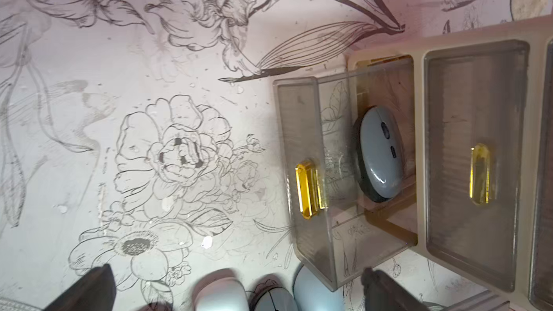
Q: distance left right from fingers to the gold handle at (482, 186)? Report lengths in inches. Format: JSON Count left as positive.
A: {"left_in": -7.9}
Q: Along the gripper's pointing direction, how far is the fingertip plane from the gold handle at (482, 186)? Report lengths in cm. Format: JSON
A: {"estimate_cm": 11.3}
